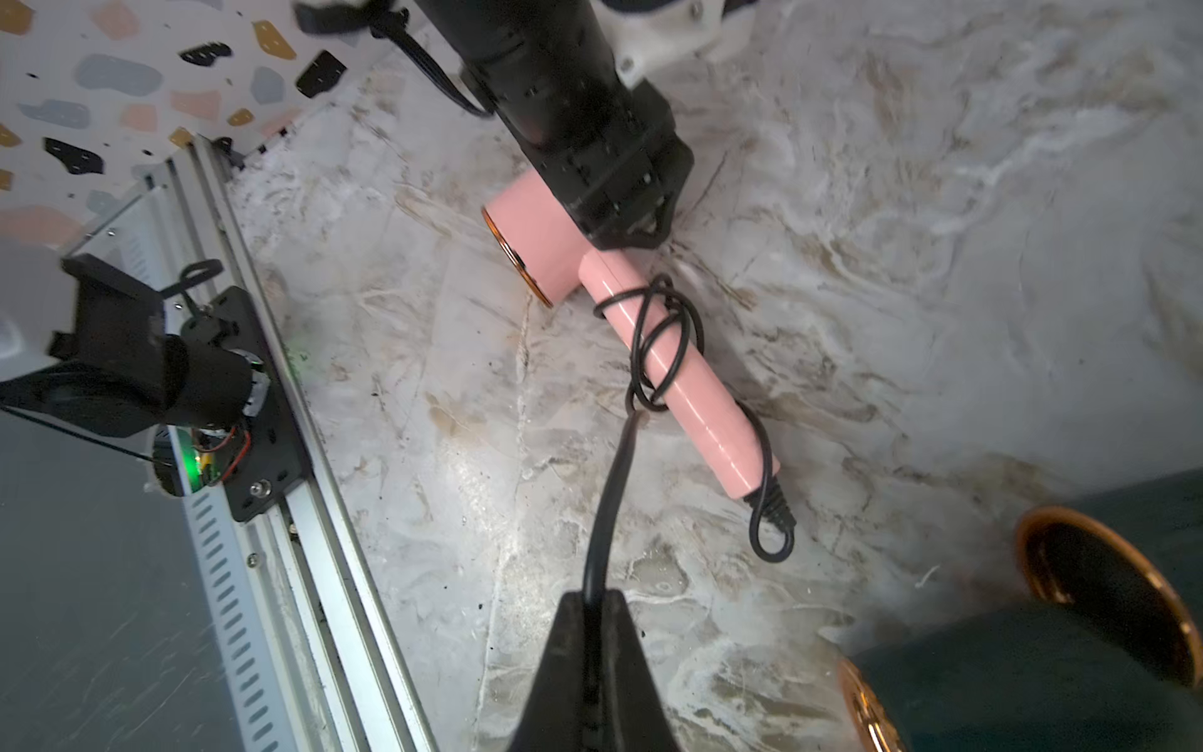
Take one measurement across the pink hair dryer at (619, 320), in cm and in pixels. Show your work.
True size ≈ 25.2 cm
Edge pixels: (507, 188), (794, 524)
Size in pixels = √((794 - 507)² + (524 - 188)²) = 442 px
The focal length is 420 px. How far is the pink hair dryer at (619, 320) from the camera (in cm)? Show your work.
Distance = focal length · true size / size in pixels = 420 · 25.2 / 442 = 23.9 cm
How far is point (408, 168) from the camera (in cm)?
39.8
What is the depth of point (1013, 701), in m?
0.172
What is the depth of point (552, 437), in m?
0.306
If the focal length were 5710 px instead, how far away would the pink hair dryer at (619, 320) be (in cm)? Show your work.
Distance = focal length · true size / size in pixels = 5710 · 25.2 / 442 = 325.5 cm
